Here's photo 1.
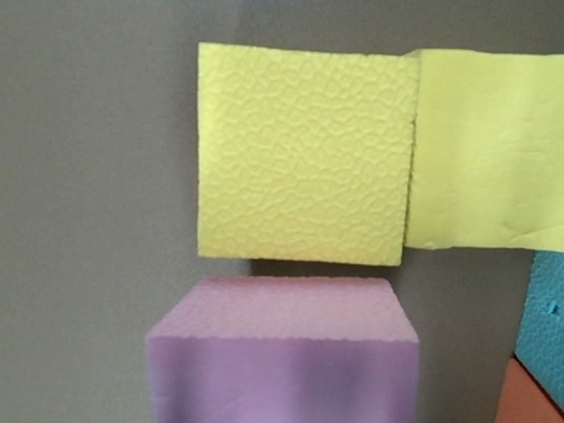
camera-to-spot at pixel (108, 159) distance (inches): 8.4
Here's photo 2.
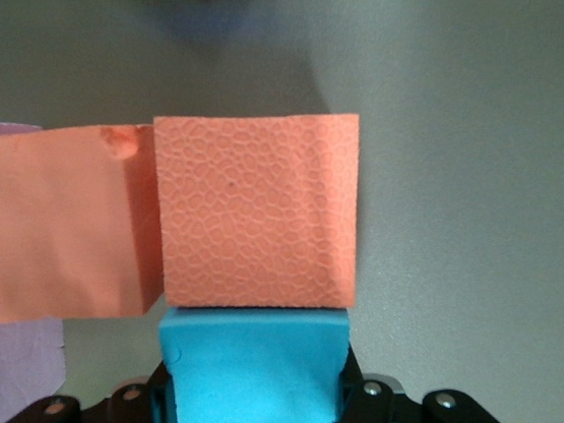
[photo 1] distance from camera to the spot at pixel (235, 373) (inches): 4.5
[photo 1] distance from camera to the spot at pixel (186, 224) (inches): 8.6
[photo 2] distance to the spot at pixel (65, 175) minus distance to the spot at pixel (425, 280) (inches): -2.6
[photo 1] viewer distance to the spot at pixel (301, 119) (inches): 5.6
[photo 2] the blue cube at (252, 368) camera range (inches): 4.8
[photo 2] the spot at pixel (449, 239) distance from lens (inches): 7.1
